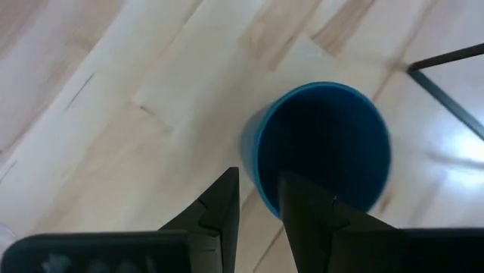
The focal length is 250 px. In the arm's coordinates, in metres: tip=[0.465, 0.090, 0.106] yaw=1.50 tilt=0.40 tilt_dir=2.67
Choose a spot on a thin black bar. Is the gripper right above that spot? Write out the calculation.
Thin black bar: pixel (448, 58)
Spot straight below the gripper: (232, 157)
Gap right in the image ≈ 0.187 m
Gap up in the image ≈ 0.088 m
Image right, in the arm's axes = (cos(yaw), sin(yaw)) = (cos(1.50), sin(1.50)) = (0.071, 0.997)
Image up, in the arm's axes = (-sin(yaw), cos(yaw)) = (-0.997, 0.071)
Move = gap right × image right + gap up × image up = 0.187 × (0.071, 0.997) + 0.088 × (-0.997, 0.071) = (-0.074, 0.193) m
Goal = tip + move = (0.465, 0.090) + (-0.074, 0.193) = (0.391, 0.283) m
Length of the move = √((-0.074)² + 0.193²) = 0.207 m
Lined up (within 0.02 m)? 0.207 ≥ 0.02, so no
